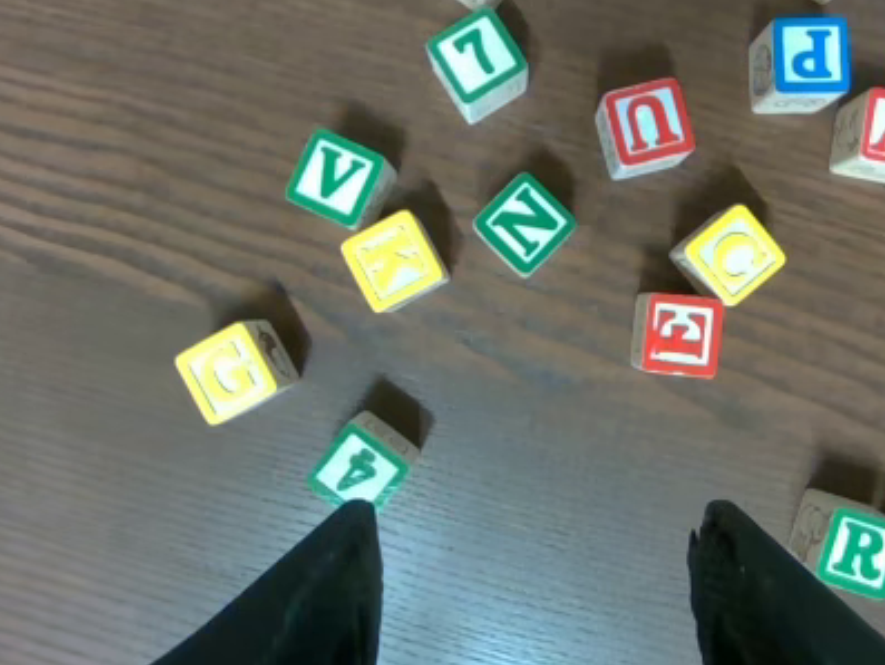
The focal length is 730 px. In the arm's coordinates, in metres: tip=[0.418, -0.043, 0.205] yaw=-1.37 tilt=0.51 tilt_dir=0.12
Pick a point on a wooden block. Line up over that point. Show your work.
Wooden block: pixel (237, 367)
Spot straight below the gripper: (506, 395)
Offset right in the image ≈ -0.102 m
Offset up in the image ≈ 0.012 m
Image right, in the arm's axes = (cos(yaw), sin(yaw)) = (cos(-1.37), sin(-1.37)) = (0.199, -0.980)
Image up, in the arm's axes = (-sin(yaw), cos(yaw)) = (0.980, 0.199)
Move = offset right · image right + offset up · image up = -0.102 · (0.199, -0.980) + 0.012 · (0.980, 0.199) = (-0.009, 0.102) m
New position = tip + move = (0.418, -0.043) + (-0.009, 0.102) = (0.409, 0.059) m
Length of the move = √((-0.009)² + 0.102²) = 0.102 m
Lined up to begin with (within 0.02 m)? 0.102 ≥ 0.02, so no
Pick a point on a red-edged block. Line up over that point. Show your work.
Red-edged block: pixel (643, 117)
Spot straight below the gripper: (506, 395)
Offset right in the image ≈ 0.052 m
Offset up in the image ≈ 0.109 m
Image right, in the arm's axes = (cos(yaw), sin(yaw)) = (cos(-1.37), sin(-1.37)) = (0.199, -0.980)
Image up, in the arm's axes = (-sin(yaw), cos(yaw)) = (0.980, 0.199)
Move = offset right · image right + offset up · image up = 0.052 · (0.199, -0.980) + 0.109 · (0.980, 0.199) = (0.117, -0.029) m
New position = tip + move = (0.418, -0.043) + (0.117, -0.029) = (0.535, -0.072) m
Length of the move = √(0.117² + (-0.029)²) = 0.121 m
Lined up to begin with (within 0.02 m)? 0.121 ≥ 0.02, so no
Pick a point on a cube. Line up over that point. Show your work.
Cube: pixel (473, 52)
Spot straight below the gripper: (506, 395)
Offset right in the image ≈ -0.014 m
Offset up in the image ≈ 0.133 m
Image right, in the arm's axes = (cos(yaw), sin(yaw)) = (cos(-1.37), sin(-1.37)) = (0.199, -0.980)
Image up, in the arm's axes = (-sin(yaw), cos(yaw)) = (0.980, 0.199)
Move = offset right · image right + offset up · image up = -0.014 · (0.199, -0.980) + 0.133 · (0.980, 0.199) = (0.128, 0.040) m
New position = tip + move = (0.418, -0.043) + (0.128, 0.040) = (0.546, -0.003) m
Length of the move = √(0.128² + 0.040²) = 0.134 m
Lined up to begin with (within 0.02 m)? 0.134 ≥ 0.02, so no
